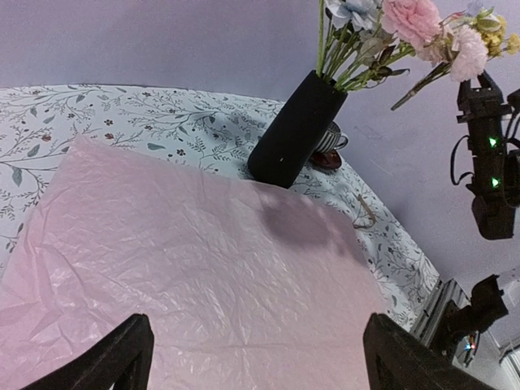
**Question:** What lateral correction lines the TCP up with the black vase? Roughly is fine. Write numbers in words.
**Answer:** right by six centimetres

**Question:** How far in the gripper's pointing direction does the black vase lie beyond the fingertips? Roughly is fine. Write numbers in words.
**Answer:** thirty-seven centimetres

